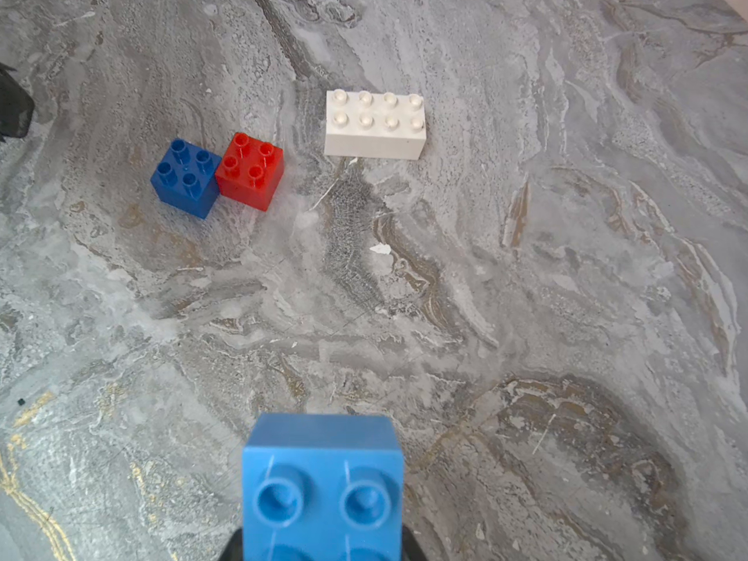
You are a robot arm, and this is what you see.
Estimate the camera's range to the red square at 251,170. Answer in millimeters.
That's 232 millimeters.
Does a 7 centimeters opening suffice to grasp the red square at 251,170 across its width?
yes
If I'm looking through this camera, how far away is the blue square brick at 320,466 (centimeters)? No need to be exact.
Its depth is about 8 centimeters.
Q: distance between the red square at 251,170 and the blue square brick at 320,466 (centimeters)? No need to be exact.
Somewhere around 19 centimeters.
